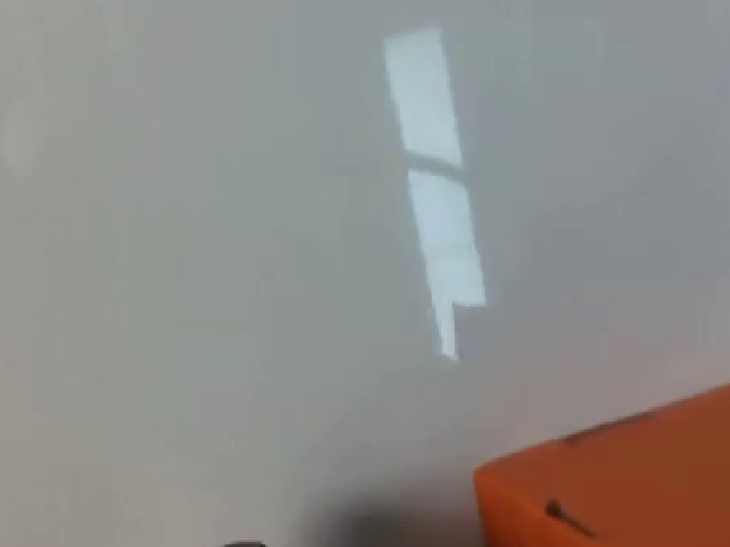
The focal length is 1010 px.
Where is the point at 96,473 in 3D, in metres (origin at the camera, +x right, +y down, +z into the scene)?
(-0.037, 0.028, 0.139)

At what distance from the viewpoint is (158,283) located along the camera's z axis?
0.139 metres

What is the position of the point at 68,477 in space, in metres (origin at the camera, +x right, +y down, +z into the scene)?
(-0.041, 0.028, 0.137)

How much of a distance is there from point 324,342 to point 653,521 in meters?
0.052

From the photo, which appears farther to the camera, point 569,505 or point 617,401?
point 617,401

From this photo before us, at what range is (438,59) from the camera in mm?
150

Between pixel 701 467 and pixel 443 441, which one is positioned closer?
pixel 701 467

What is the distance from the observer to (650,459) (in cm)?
13.7

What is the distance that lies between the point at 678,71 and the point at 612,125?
14 millimetres

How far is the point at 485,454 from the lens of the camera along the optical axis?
15.7 cm

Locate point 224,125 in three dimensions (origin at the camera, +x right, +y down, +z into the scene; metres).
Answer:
(-0.020, -0.021, 0.141)

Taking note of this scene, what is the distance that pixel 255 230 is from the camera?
0.143m

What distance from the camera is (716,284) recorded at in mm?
167

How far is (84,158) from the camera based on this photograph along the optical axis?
5.32 inches

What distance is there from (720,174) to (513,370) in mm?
47

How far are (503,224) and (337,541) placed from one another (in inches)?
2.13

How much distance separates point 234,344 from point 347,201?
0.087ft

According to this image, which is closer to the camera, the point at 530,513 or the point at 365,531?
the point at 530,513

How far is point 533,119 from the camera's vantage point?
0.509 feet

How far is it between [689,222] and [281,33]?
0.236 feet

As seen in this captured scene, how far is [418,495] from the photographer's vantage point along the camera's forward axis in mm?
154
